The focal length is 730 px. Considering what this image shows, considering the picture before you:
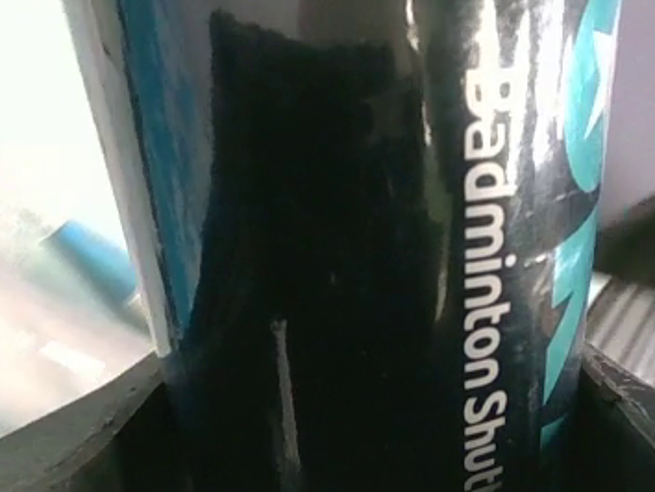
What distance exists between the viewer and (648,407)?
0.093 m

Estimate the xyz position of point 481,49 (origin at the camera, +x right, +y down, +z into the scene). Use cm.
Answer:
(1.5, -1.9, 6.7)

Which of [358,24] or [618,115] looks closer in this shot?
[358,24]

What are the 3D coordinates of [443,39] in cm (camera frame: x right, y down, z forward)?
(1.1, -1.9, 6.6)

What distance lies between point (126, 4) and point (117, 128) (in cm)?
1.5

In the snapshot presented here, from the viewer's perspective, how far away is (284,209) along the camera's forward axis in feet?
0.244

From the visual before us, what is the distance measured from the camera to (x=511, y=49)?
68 mm

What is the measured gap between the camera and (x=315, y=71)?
0.219 feet

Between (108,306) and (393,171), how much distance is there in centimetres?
34.0

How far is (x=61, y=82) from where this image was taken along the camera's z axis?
0.417 meters

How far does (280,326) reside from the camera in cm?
8.1

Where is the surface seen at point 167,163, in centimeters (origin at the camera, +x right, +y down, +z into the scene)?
(-1.7, -0.9, 7.8)

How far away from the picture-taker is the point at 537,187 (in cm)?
7.7

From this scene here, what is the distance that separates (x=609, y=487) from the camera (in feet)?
0.320

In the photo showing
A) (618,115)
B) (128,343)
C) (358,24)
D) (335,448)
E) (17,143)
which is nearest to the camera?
(358,24)

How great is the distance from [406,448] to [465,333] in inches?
0.67

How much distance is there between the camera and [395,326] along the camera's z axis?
0.079 metres

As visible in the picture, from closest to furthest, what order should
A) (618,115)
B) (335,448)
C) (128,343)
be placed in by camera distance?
(335,448) → (128,343) → (618,115)

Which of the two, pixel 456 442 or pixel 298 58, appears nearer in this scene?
pixel 298 58

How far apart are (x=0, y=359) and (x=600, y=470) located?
0.263 meters
